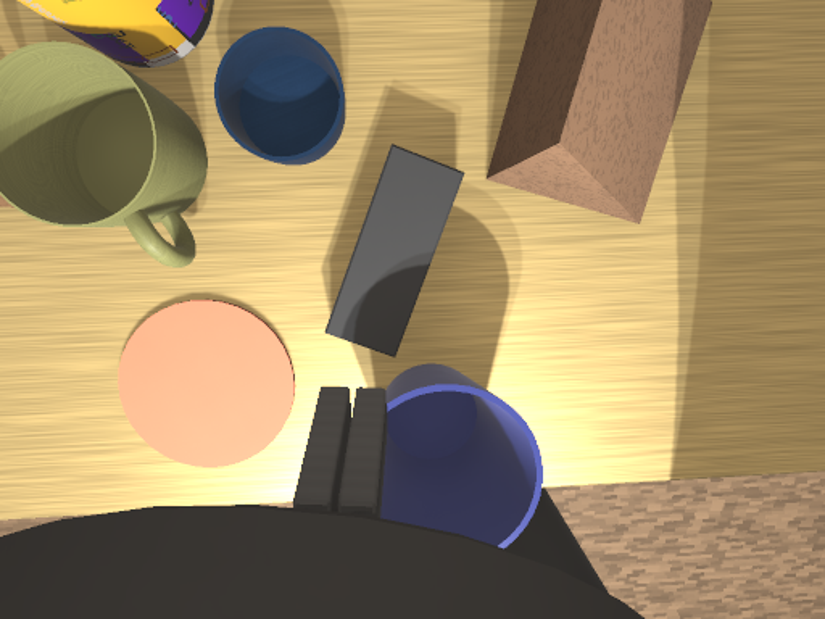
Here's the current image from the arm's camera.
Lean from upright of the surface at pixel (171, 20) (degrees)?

0 deg.

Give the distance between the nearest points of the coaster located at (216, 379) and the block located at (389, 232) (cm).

3.0 cm.

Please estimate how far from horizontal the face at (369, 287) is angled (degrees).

0 deg.

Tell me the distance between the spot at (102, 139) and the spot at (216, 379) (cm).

14.3 cm.

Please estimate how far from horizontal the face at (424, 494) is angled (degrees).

81 deg.

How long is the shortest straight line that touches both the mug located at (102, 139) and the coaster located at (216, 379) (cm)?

3.1 cm.

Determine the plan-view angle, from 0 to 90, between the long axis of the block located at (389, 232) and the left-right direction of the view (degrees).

69 deg.

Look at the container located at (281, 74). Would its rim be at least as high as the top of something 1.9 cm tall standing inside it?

Yep.

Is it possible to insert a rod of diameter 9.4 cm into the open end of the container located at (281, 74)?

Nope.

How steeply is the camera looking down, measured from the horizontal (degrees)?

81 deg.

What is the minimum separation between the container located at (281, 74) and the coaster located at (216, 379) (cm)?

8.3 cm.

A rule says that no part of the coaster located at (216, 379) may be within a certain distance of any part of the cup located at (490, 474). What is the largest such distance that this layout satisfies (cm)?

5.0 cm.

